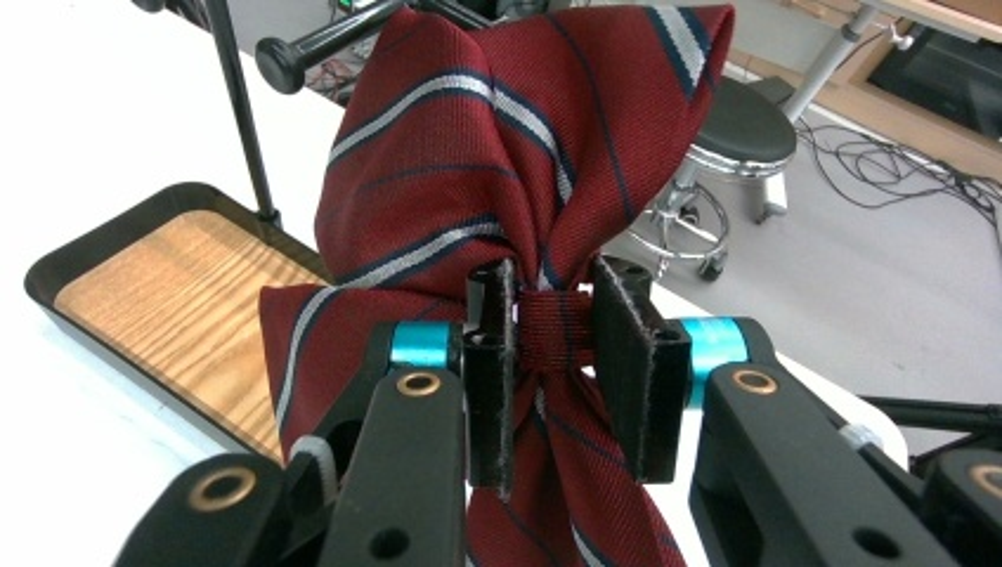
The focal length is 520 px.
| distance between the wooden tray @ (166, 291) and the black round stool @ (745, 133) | 99.2 cm. |
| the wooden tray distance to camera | 26.6 cm. |
